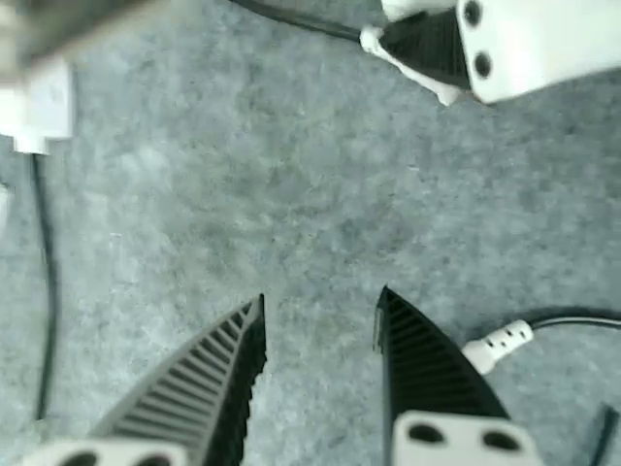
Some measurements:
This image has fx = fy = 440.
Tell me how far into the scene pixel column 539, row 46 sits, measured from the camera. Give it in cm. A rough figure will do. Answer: 8 centimetres
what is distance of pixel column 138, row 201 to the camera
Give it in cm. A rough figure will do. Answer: 20 centimetres
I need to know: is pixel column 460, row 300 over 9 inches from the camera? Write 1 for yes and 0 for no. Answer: 0
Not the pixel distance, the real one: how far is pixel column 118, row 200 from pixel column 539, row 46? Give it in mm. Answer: 179 millimetres
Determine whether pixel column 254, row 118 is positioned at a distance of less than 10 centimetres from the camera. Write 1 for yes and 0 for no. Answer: 0
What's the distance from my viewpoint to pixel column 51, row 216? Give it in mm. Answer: 215 millimetres
